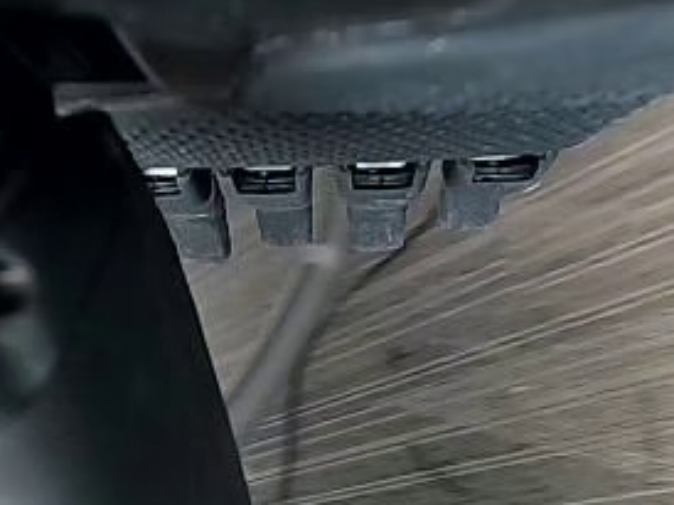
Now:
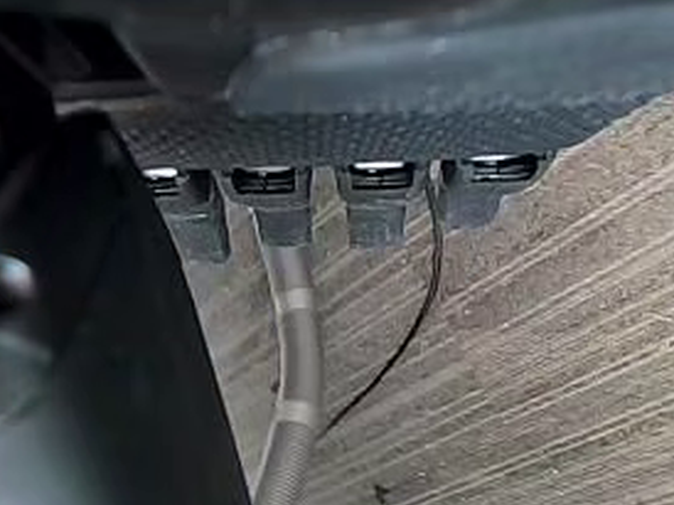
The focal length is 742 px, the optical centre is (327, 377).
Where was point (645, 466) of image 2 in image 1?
[649, 347]
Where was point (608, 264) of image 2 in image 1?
[645, 138]
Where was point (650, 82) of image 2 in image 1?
on the gripper
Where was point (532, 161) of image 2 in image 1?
on the gripper
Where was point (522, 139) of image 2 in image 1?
on the gripper
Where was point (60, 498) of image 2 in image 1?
on the gripper
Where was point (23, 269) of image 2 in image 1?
on the gripper
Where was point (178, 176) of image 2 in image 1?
on the gripper
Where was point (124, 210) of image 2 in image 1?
on the gripper
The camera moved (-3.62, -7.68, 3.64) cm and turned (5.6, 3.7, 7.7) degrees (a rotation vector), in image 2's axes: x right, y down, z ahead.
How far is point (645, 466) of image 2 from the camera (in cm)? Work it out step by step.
In image 1: (649, 347)
Lens distortion: small
Without the rotation = (649, 347) rotated by (-5.6, -3.7, -7.7) degrees = (591, 381)
Disparity in y = 381 - 466 = -85 px
Pixels from centre = 381 - 377 = 4 px
Depth = (focal length * move down - pixels from centre * move ahead) / disparity = (742 * (-7.68) - 4 * 3.64) / (-85) = (-5698.56 - 14.56) / (-85) = -5713.12 / (-85) = 67.2 cm
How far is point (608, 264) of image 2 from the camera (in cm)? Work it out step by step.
In image 1: (645, 138)
Lens distortion: small
Without the rotation = (645, 138) rotated by (-5.6, -3.7, -7.7) degrees = (554, 185)
Disparity in y = 185 - 264 = -79 px
Pixels from centre = 185 - 377 = -192 px
Depth = (focal length * move down - pixels from centre * move ahead) / disparity = (742 * (-7.68) - (-192) * 3.64) / (-79) = (-5698.56 - (-698.88)) / (-79) = -4999.68 / (-79) = 63.3 cm
